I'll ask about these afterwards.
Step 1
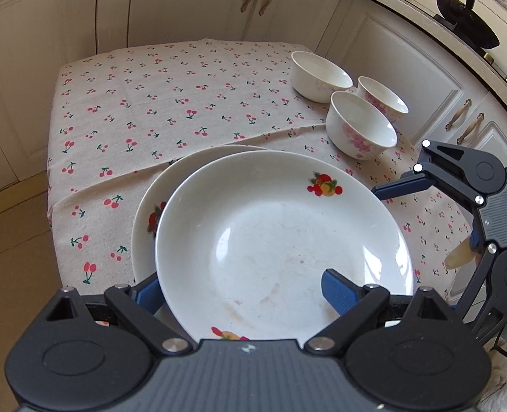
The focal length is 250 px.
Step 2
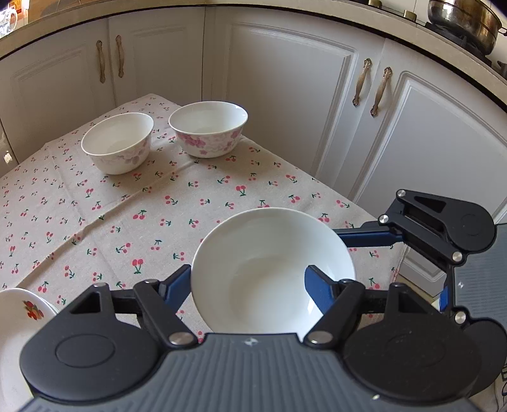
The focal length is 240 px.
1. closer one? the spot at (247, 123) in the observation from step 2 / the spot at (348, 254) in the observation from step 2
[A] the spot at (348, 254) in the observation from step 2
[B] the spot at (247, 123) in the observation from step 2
[A] the spot at (348, 254) in the observation from step 2
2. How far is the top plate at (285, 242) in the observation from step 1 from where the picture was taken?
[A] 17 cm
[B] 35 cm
[A] 17 cm
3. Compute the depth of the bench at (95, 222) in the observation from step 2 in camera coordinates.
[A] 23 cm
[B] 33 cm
[A] 23 cm
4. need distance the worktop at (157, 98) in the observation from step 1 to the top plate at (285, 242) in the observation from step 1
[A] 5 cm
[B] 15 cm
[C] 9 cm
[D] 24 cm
[D] 24 cm
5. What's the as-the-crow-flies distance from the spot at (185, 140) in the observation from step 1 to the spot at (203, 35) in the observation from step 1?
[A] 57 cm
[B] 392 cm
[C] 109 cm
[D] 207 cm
[A] 57 cm
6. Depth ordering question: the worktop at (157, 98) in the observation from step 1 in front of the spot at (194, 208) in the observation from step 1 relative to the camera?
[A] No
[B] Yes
[A] No
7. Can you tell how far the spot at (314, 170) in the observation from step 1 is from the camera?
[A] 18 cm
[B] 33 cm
[A] 18 cm
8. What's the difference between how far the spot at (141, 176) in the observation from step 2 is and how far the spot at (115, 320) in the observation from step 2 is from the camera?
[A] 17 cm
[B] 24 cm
[B] 24 cm
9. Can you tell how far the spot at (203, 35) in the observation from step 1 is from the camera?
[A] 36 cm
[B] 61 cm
[B] 61 cm
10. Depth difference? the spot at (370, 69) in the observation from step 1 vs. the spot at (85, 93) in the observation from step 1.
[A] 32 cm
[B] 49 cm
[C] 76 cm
[B] 49 cm
